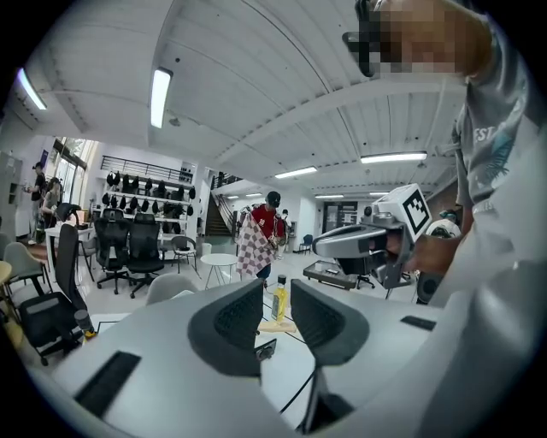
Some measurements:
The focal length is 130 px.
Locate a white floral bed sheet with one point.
No white floral bed sheet in view
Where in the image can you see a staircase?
[214, 221]
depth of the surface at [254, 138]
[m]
2.30 m
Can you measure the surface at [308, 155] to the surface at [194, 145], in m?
2.91 m
